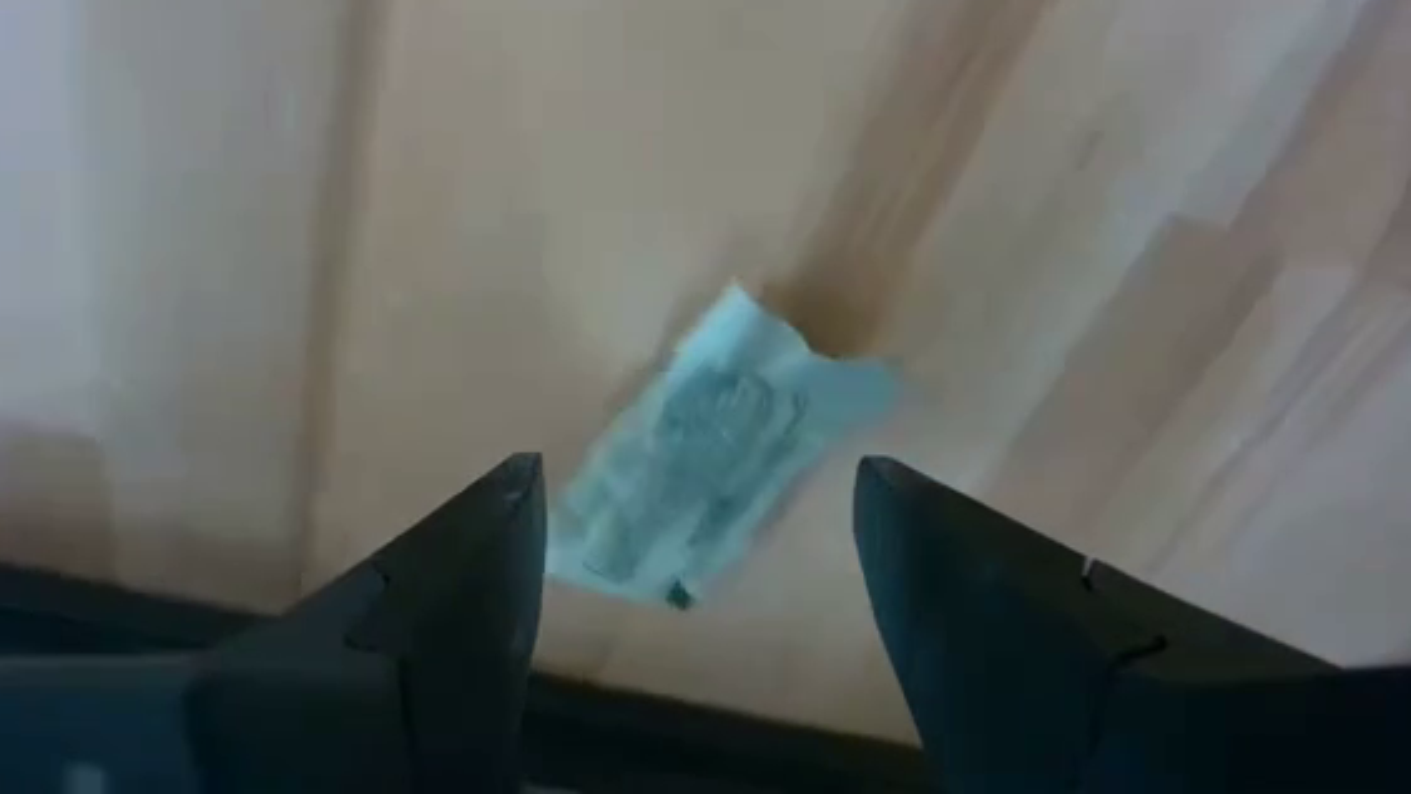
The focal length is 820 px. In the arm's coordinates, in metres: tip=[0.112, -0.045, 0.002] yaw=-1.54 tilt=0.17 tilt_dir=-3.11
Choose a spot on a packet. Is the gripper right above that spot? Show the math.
Packet: pixel (706, 448)
Spot straight below the gripper: (700, 450)
Error right in the picture ≈ 0.001 m
Error up in the picture ≈ 0.001 m
Picture right, in the arm's axes = (cos(yaw), sin(yaw)) = (cos(-1.54), sin(-1.54)) = (0.031, -1.000)
Picture up, in the arm's axes = (-sin(yaw), cos(yaw)) = (1.000, 0.031)
Move = error right * picture right + error up * picture up = 0.001 * (0.031, -1.000) + 0.001 * (1.000, 0.031) = (0.001, -0.001) m
Goal = tip + move = (0.112, -0.045) + (0.001, -0.001) = (0.113, -0.046) m
Length of the move = sqrt(0.001^2 + (-0.001)^2) = 0.001 m
Lined up (within 0.02 m)? 0.001 < 0.02, so yes
